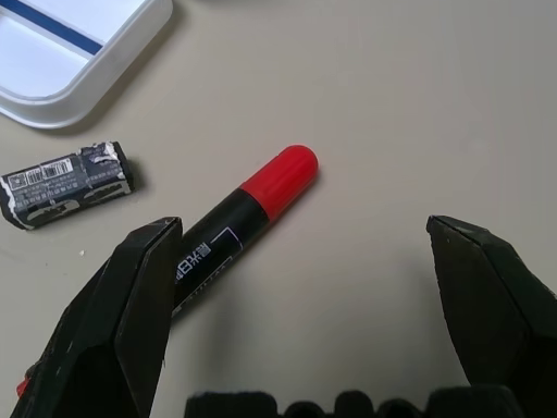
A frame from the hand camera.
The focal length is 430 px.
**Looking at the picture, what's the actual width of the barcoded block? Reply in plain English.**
My estimate is 2.0 cm.

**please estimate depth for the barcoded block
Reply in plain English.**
14.7 cm.

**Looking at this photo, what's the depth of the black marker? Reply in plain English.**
Roughly 14.9 cm.

